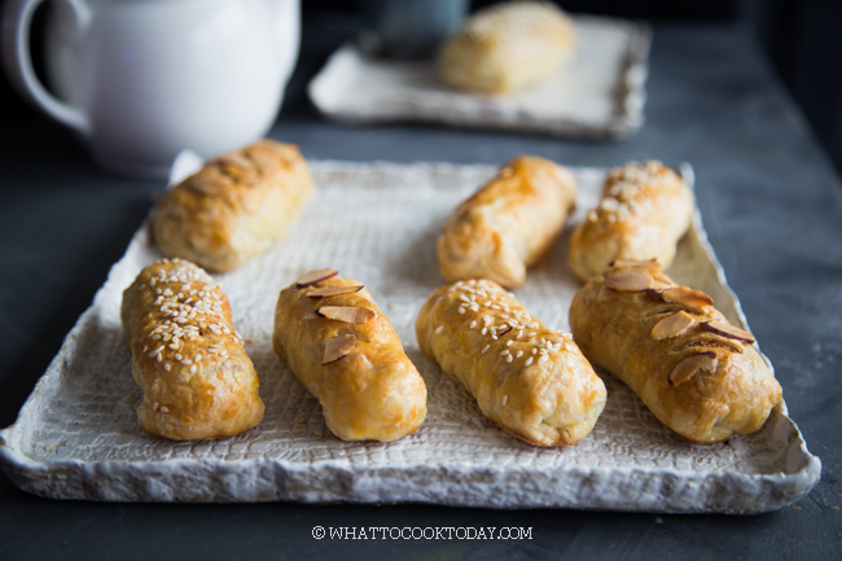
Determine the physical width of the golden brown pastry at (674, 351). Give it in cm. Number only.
4.2

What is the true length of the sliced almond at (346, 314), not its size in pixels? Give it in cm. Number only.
2.1

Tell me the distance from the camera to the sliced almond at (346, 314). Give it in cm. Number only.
42.9

